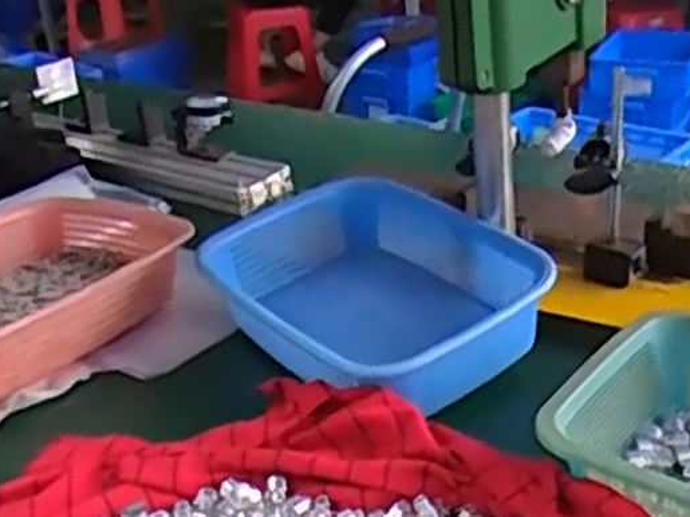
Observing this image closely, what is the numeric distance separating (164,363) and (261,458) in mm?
216

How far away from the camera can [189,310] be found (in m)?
0.894

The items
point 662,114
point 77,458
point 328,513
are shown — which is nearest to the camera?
point 328,513

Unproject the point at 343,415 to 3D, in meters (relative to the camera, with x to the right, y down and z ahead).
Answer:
(-0.001, 0.109, 0.674)

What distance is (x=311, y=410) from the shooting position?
68.4cm

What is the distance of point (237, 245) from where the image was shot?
87.8cm

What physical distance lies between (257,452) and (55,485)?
0.136 meters

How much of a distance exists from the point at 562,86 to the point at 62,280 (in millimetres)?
493

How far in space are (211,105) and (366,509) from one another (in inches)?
26.15

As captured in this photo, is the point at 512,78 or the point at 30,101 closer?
the point at 512,78

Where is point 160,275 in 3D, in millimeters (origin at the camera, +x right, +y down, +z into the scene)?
(-166, 15, 884)

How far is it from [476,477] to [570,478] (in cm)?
6.0

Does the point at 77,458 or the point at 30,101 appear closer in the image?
the point at 77,458

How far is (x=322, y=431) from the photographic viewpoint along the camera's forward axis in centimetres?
67.0

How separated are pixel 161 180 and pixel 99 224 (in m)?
0.185

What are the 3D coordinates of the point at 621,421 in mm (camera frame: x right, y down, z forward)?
(189, 111, 661)

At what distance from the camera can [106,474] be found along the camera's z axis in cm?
67.1

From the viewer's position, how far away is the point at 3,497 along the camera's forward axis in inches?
26.01

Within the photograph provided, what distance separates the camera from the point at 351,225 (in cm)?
91.9

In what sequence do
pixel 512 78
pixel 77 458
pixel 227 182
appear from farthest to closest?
pixel 227 182, pixel 512 78, pixel 77 458

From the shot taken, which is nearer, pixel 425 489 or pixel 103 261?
pixel 425 489

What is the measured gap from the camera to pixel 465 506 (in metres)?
0.610

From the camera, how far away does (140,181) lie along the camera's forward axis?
1.206m
